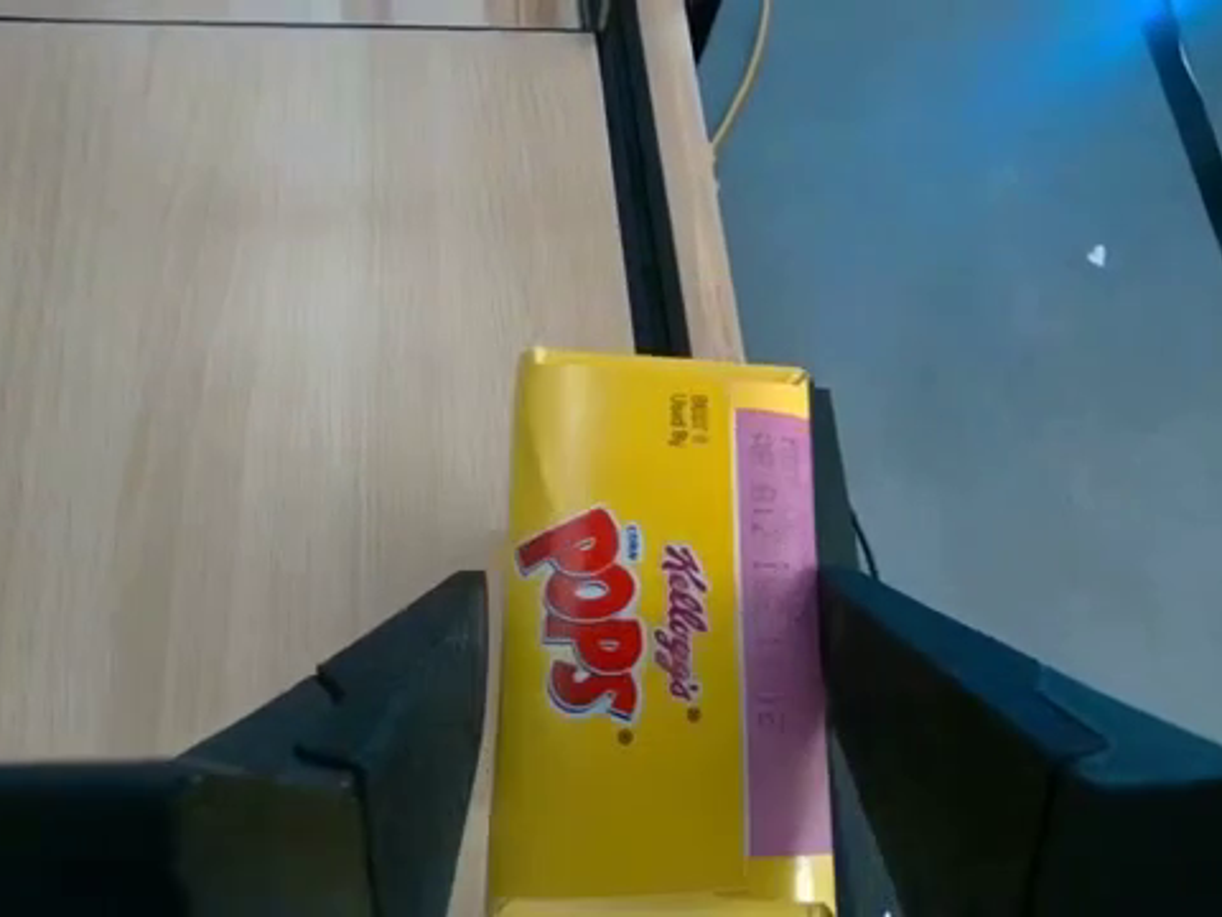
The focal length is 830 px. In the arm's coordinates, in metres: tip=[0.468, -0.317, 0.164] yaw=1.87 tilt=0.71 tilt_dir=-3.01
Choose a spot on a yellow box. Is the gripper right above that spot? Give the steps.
Yellow box: at (653, 648)
Where the gripper would land: (662, 601)
Gap right in the image ≈ -0.003 m
Gap up in the image ≈ -0.007 m
Image right, in the arm's axes = (cos(yaw), sin(yaw)) = (cos(1.87), sin(1.87)) = (-0.295, 0.956)
Image up, in the arm's axes = (-sin(yaw), cos(yaw)) = (-0.956, -0.295)
Move = gap right * image right + gap up * image up = -0.003 * (-0.295, 0.956) + (-0.007) * (-0.956, -0.295) = (0.008, -0.001) m
Goal = tip + move = (0.468, -0.317) + (0.008, -0.001) = (0.476, -0.318) m
Distance to move = sqrt(0.008^2 + (-0.001)^2) = 0.008 m
Lined up (within 0.02 m)? 0.008 < 0.02, so yes
